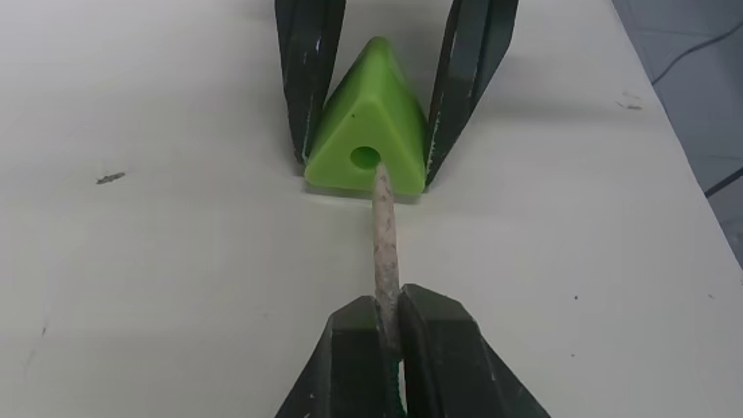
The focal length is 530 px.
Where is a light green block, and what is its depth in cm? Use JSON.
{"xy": [374, 121], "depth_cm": 12.8}
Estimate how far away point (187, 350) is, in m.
0.115
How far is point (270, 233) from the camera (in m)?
0.135
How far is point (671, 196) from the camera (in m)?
0.150
